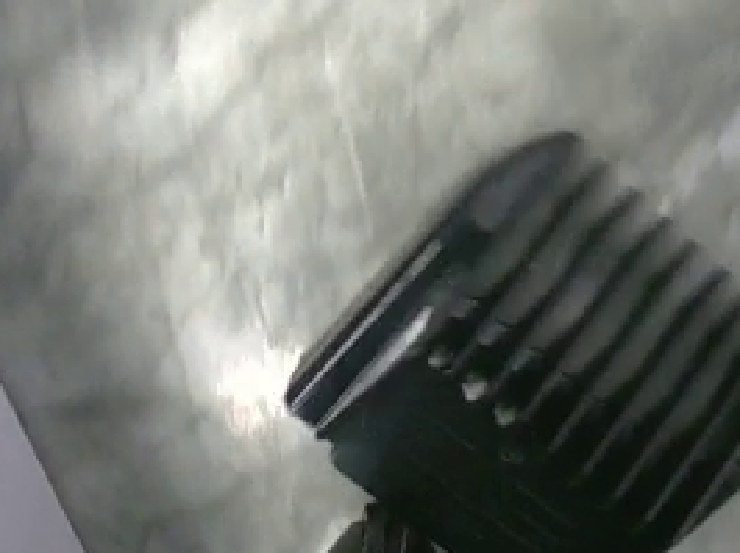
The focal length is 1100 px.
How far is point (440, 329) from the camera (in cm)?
11.3
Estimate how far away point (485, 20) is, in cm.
11.8
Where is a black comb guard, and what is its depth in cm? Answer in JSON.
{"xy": [552, 387], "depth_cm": 11.6}
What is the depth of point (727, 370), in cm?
11.9
